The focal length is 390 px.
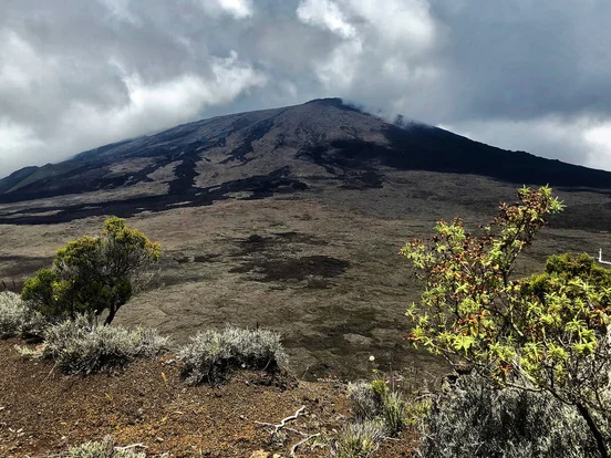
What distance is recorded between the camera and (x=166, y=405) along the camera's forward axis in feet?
18.0

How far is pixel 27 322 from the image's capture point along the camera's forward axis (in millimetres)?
8061

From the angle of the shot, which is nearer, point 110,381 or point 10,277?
point 110,381

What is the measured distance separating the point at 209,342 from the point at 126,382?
53.6 inches

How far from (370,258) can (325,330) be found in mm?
13519

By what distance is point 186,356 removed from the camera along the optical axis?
638 centimetres

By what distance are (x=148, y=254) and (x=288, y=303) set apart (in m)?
9.66

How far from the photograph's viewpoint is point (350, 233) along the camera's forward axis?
122ft

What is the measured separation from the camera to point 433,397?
216 inches

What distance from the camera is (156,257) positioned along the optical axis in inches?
399

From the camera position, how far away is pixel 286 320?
53.2ft

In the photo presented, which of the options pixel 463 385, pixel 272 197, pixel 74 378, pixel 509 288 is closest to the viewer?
pixel 509 288

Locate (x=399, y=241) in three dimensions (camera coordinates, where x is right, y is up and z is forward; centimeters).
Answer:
(797, -109, 3295)

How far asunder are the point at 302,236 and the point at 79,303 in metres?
28.4

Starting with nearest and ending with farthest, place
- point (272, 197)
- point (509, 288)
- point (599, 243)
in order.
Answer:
point (509, 288) → point (599, 243) → point (272, 197)

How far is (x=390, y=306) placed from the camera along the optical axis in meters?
17.9

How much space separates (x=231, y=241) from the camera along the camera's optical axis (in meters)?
34.4

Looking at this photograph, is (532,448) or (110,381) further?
(110,381)

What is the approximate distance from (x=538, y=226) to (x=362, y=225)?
37436mm

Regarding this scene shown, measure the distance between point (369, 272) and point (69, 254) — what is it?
18183 millimetres

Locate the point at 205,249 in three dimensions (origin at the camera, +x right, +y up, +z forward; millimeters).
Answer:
(-8131, -1671, 31492)

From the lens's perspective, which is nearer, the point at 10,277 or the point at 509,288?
the point at 509,288

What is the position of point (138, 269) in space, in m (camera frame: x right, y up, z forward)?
(-4.19, -1.02, 9.77)
